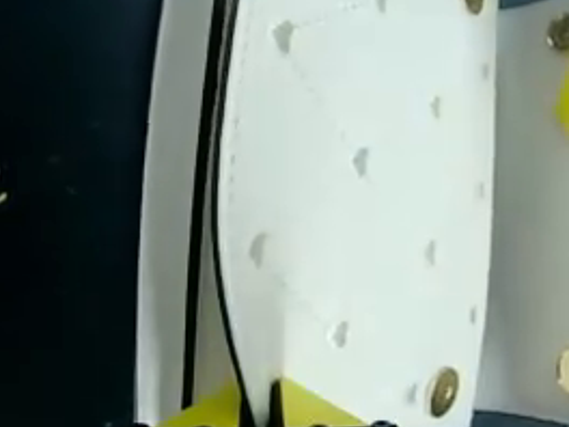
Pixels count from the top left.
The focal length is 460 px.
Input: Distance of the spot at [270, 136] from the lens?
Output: 103 millimetres
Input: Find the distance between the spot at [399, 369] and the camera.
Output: 146 millimetres
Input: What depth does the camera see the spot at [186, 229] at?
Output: 128 millimetres
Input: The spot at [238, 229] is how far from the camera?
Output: 98 millimetres
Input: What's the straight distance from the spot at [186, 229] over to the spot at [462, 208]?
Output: 101 millimetres
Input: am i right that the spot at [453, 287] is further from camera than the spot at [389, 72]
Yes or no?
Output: yes
